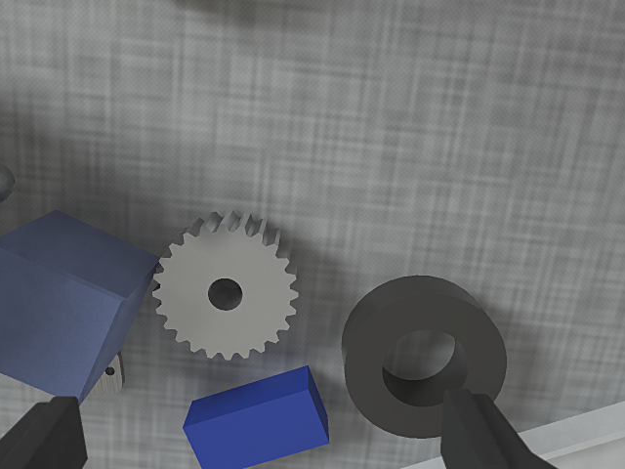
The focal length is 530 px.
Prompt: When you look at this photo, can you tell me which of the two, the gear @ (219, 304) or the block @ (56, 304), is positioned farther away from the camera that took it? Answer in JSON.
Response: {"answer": "gear"}

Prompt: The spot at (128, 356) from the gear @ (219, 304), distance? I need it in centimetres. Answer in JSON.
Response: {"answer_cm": 5.4}

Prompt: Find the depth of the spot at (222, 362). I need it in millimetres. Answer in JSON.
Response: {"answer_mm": 216}

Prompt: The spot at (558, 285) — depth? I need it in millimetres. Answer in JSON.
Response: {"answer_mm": 209}

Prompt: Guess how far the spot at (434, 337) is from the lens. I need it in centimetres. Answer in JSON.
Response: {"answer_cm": 21.4}

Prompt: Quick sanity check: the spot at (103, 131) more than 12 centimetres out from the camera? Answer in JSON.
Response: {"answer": true}

